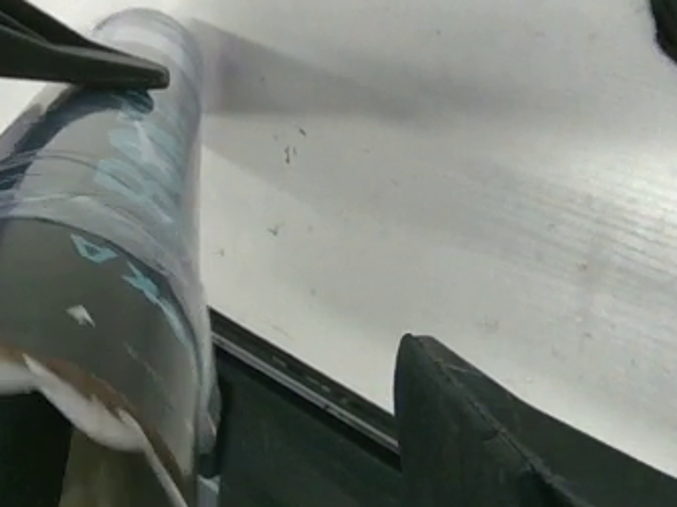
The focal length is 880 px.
Of the point at <5, 27> and the point at <425, 473>, the one nearer the lens is the point at <425, 473>.
The camera is separated from the point at <354, 269> by 43.7cm.
From the viewpoint of this photo, the point at <229, 77> is 47.5cm away.
Looking at the point at <21, 164> and the point at <47, 69>, the one further back is the point at <47, 69>.
From the lens, the point at <195, 104> is about 33.1cm away.
